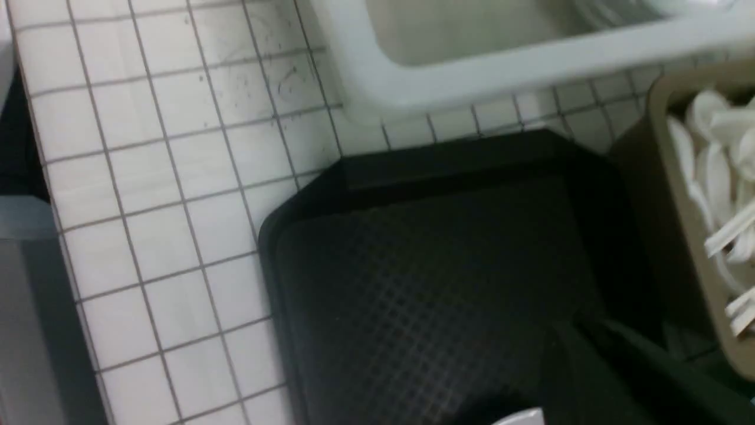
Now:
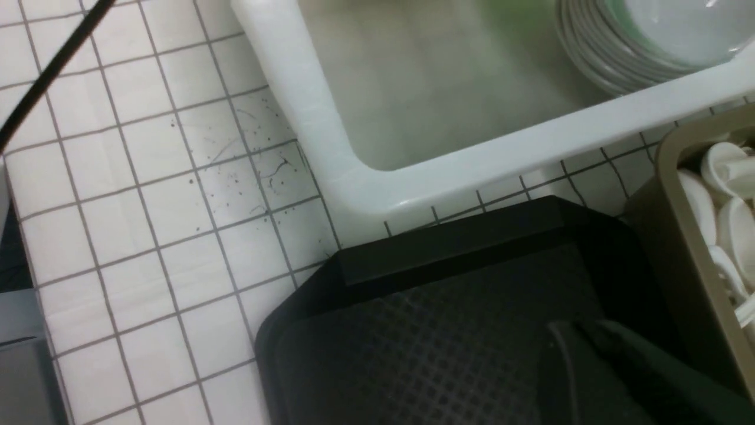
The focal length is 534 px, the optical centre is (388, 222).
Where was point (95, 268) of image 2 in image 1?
[104, 151]
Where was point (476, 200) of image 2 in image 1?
[474, 126]
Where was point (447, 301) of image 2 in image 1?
[440, 217]
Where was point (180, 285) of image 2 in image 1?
[186, 176]
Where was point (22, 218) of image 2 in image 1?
[31, 95]
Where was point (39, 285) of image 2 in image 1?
[46, 162]
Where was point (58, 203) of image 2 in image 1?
[68, 84]
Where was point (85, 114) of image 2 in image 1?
[99, 0]
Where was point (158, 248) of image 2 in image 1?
[166, 138]
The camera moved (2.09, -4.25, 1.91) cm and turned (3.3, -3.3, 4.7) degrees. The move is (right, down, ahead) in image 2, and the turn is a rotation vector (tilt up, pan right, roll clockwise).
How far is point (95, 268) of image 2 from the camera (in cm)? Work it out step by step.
In image 1: (104, 151)
Lens distortion: small
Corrected for the turn = (104, 151) rotated by (-3.3, 3.3, -4.7) degrees = (140, 205)
Parallax in y = 205 - 268 = -63 px
Pixels from centre = 205 - 222 = -17 px
Depth = (focal length * move down - pixels from centre * move ahead) / parallax = (534 * (-4.25) - (-17) * 1.91) / (-63) = (-2269.5 - (-32.47)) / (-63) = -2237.03 / (-63) = 35.5 cm
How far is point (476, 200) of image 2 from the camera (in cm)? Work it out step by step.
In image 1: (474, 126)
Lens distortion: small
Corrected for the turn = (474, 126) rotated by (-3.3, 3.3, -4.7) degrees = (498, 149)
Parallax in y = 149 - 200 = -51 px
Pixels from centre = 149 - 222 = -73 px
Depth = (focal length * move down - pixels from centre * move ahead) / parallax = (534 * (-4.25) - (-73) * 1.91) / (-51) = (-2269.5 - (-139.43)) / (-51) = -2130.07 / (-51) = 41.8 cm
